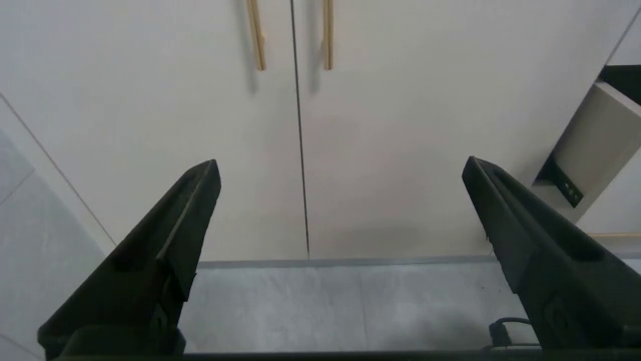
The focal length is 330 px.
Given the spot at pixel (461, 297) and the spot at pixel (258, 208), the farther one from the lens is the spot at pixel (461, 297).
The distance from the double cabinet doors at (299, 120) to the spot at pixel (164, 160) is 224 millimetres.
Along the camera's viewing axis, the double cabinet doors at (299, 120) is 478 millimetres out.
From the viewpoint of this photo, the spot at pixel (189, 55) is 400 millimetres away.
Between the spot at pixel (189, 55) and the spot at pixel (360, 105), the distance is 229 millimetres.
